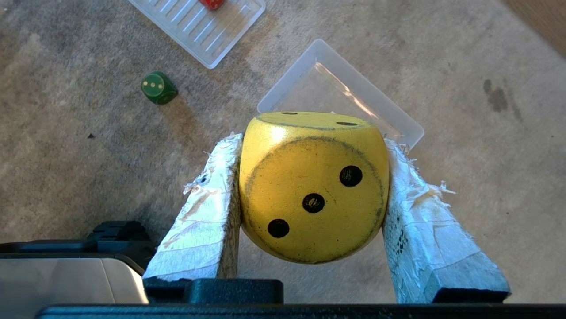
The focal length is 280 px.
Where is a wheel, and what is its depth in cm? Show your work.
Pixel: (118, 231)
Opposite edges: (92, 231), (145, 231)
Apparent size = 145 - 92 = 53 px
Physical size ≈ 9.5 cm
Distance from the camera = focal length × physical size / apparent size = 280 × 9.5 / 53 = 50.2 cm
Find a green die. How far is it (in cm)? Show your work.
Pixel: (158, 87)
Opposite edges: (147, 97), (168, 79)
Apparent size = √((168 - 147)² + (97 - 79)²) = 28 px
Physical size ≈ 5.4 cm
Distance from the camera = focal length × physical size / apparent size = 280 × 5.4 / 28 = 54.0 cm
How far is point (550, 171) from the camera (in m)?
0.59
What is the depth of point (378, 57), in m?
0.59
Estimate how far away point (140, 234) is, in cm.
54.9
